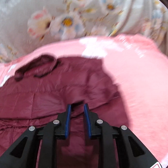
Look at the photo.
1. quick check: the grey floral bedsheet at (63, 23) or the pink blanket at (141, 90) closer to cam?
pink blanket
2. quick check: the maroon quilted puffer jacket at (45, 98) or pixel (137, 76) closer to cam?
maroon quilted puffer jacket at (45, 98)
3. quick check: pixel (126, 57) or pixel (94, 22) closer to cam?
pixel (126, 57)
